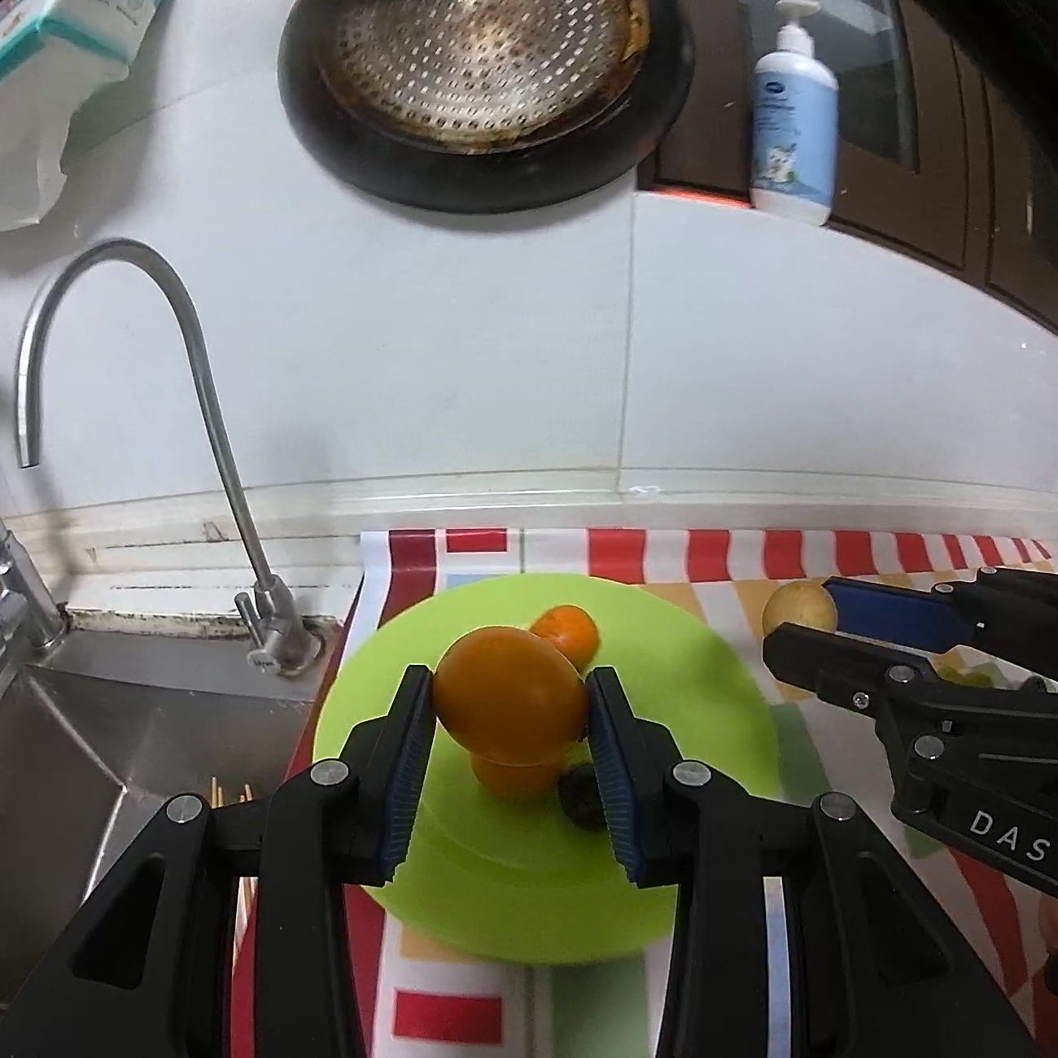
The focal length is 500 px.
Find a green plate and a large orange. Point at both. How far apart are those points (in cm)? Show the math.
Green plate: at (499, 880), depth ≈ 17.0 cm
Large orange: at (508, 696), depth ≈ 10.6 cm
Difference across the image ≈ 10.0 cm
Depth difference = 17.0 - 10.6 = 6.4 cm
Total distance = sqrt(difference across the image^2 + depth difference^2) = sqrt(10.0^2 + 6.4^2) = 11.9 cm
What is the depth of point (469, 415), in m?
0.31
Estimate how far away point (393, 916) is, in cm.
16.2
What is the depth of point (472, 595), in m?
0.30
